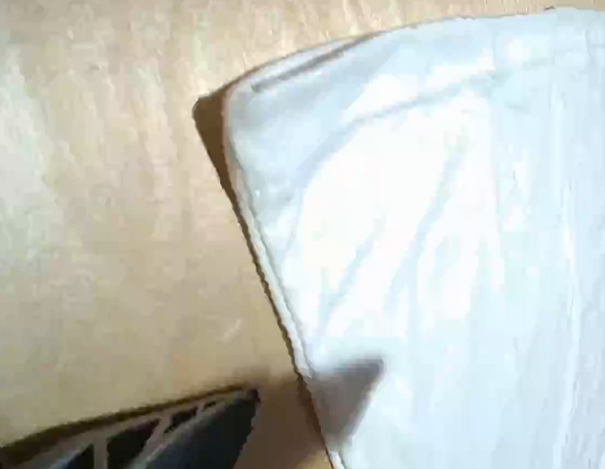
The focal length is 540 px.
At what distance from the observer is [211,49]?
0.398 ft

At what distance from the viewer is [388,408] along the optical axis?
0.541 ft

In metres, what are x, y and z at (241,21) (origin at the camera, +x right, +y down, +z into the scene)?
(-0.015, -0.049, 0.127)

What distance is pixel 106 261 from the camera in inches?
4.23

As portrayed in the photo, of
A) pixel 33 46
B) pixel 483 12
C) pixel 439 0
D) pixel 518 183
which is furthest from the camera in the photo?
pixel 518 183

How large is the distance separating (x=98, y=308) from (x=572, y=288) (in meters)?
0.262

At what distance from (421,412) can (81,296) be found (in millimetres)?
120

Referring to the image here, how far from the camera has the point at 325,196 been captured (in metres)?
0.143

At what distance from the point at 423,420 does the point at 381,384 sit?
0.031 metres

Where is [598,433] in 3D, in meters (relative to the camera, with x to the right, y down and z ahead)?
(0.209, 0.147, 0.341)

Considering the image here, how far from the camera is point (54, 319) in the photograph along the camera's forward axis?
0.332 ft

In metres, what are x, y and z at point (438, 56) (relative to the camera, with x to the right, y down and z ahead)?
(0.043, -0.060, 0.174)

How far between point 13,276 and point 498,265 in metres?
0.177

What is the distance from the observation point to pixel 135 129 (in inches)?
4.36

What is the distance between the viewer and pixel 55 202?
0.101m

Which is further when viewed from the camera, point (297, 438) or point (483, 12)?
point (483, 12)

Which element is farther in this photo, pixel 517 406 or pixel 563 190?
pixel 563 190

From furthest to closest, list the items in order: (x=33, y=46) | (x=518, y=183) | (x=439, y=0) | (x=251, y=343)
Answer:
(x=518, y=183), (x=439, y=0), (x=251, y=343), (x=33, y=46)

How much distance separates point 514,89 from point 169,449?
20.1cm

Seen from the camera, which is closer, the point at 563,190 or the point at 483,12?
the point at 483,12

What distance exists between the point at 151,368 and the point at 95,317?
0.016 m

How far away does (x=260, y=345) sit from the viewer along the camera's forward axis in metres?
0.133

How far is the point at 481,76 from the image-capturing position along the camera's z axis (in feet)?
0.650
